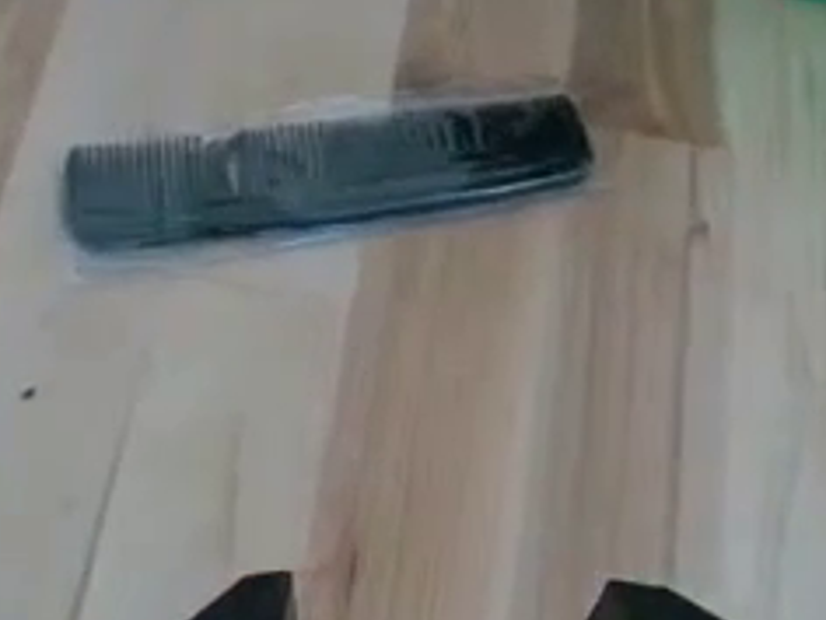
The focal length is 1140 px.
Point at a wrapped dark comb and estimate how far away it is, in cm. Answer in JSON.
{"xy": [334, 166], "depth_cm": 27.6}
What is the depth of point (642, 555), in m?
0.242
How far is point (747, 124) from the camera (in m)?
0.284
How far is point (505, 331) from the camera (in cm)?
26.1
